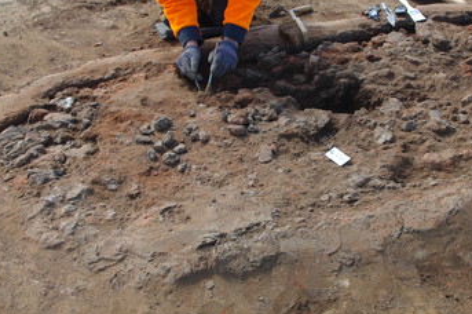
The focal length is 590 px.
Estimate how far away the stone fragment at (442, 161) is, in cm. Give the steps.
Endpoints: (420, 161), (460, 158)
Real size ≈ 20.5 cm
Apparent size = √((460 - 420)² + (161 - 158)²) = 40 px
Depth = focal length × real size / apparent size = 590 × 20.5 / 40 = 302.4 cm
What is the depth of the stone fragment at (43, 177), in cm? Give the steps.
Endpoints: (27, 174), (62, 174)
Real size ≈ 17.2 cm
Apparent size = 62 - 27 = 35 px
Depth = focal length × real size / apparent size = 590 × 17.2 / 35 = 289.9 cm
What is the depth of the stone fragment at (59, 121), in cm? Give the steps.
Endpoints: (43, 119), (76, 119)
Real size ≈ 17.9 cm
Apparent size = 76 - 43 = 33 px
Depth = focal length × real size / apparent size = 590 × 17.9 / 33 = 320.0 cm
